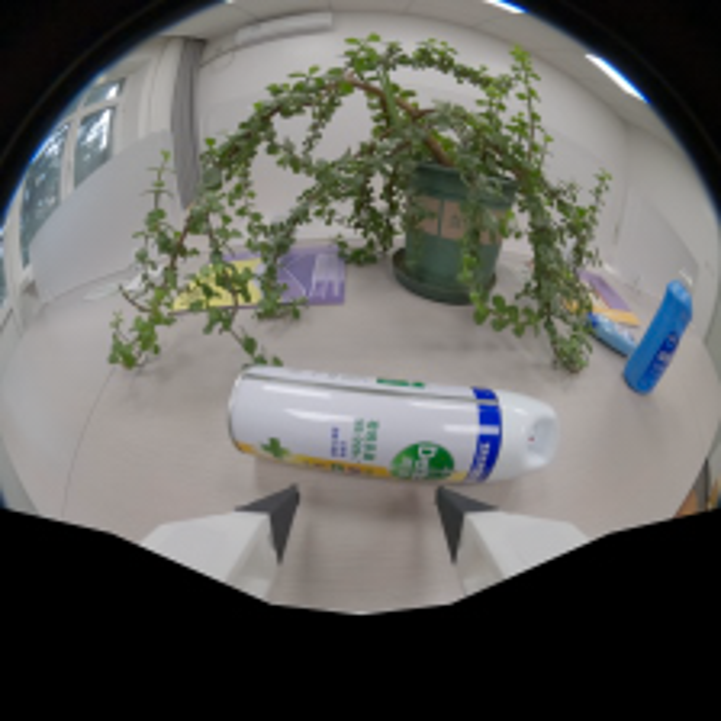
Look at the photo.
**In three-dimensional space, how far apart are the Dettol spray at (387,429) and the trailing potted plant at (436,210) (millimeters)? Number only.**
242

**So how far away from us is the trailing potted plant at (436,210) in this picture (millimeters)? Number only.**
266

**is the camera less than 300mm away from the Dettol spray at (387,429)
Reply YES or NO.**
YES

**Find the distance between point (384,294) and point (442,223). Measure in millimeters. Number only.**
119

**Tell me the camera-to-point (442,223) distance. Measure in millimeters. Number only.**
272

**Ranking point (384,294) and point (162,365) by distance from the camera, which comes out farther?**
point (384,294)

